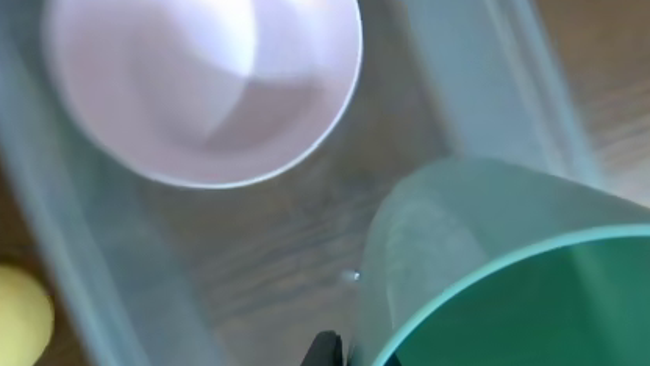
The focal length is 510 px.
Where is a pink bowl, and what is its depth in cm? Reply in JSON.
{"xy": [202, 36], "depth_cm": 25.1}
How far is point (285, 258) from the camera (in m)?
0.275
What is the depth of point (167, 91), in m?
0.241
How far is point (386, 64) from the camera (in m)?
0.282
